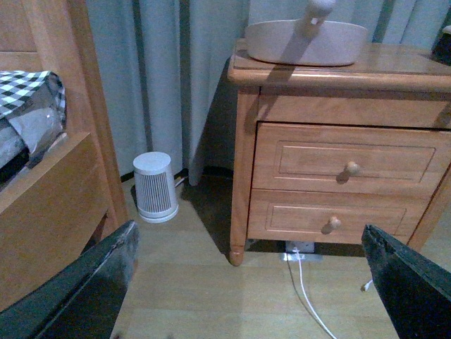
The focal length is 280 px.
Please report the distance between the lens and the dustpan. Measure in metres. 0.430
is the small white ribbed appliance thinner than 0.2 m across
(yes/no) yes
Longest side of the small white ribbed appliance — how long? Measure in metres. 0.219
